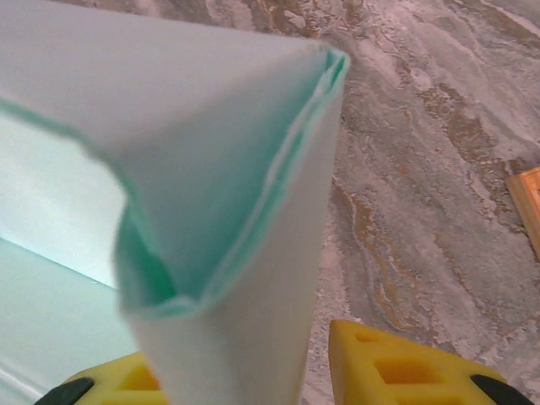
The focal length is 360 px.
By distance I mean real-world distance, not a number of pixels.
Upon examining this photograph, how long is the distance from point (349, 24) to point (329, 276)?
0.553ft

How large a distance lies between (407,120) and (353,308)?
0.411ft

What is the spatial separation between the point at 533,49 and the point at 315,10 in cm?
15.8

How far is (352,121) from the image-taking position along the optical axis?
0.23 metres

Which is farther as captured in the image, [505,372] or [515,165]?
[515,165]

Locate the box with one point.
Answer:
(223,195)

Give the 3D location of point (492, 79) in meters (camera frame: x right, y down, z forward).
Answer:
(0.153, -0.085, 0.240)

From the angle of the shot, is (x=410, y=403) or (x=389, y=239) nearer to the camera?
(x=410, y=403)

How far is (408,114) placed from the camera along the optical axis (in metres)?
0.23

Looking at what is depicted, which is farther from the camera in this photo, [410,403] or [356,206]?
[356,206]

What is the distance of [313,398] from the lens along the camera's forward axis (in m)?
0.20

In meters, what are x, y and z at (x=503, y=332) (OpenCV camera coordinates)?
(0.144, 0.080, 0.213)

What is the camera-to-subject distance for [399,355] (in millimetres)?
70

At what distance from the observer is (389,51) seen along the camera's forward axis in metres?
0.24

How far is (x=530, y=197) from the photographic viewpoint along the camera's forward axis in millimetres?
213

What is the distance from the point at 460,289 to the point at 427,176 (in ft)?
0.24

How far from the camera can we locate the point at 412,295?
21.3cm

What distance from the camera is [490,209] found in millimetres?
225
